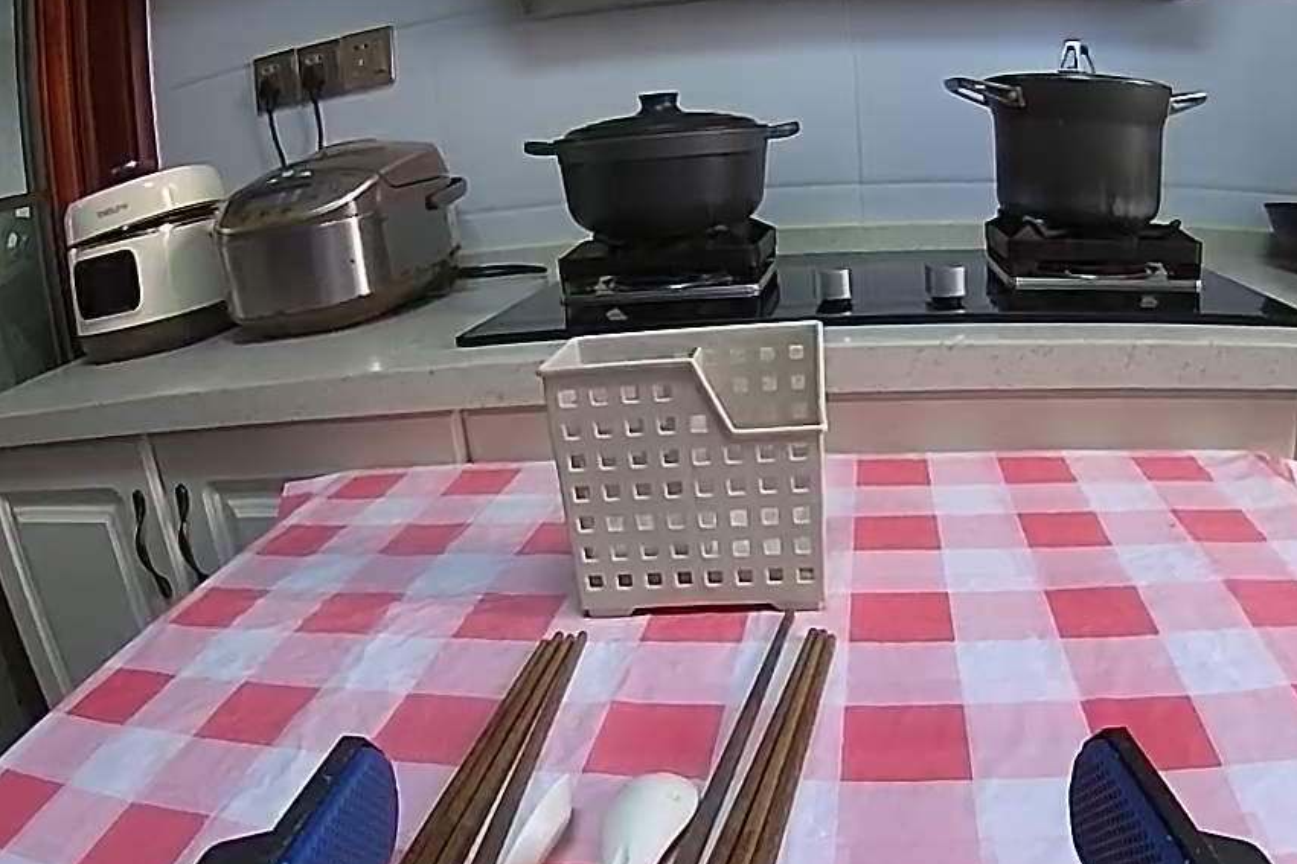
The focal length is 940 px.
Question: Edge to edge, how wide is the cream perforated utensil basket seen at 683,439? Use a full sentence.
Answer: In reality, the cream perforated utensil basket seen at 683,439 is 14.1 centimetres wide.

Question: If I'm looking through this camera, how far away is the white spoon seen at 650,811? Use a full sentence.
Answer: The image puts the white spoon seen at 650,811 at a depth of 35.5 centimetres.

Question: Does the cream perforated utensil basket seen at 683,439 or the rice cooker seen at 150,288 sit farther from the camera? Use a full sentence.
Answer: In terms of distance to the camera, between the cream perforated utensil basket seen at 683,439 and the rice cooker seen at 150,288 the larger belongs to the rice cooker.

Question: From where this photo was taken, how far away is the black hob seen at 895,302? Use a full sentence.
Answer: Seen from the camera, the black hob seen at 895,302 lies at a depth of 84.7 centimetres.

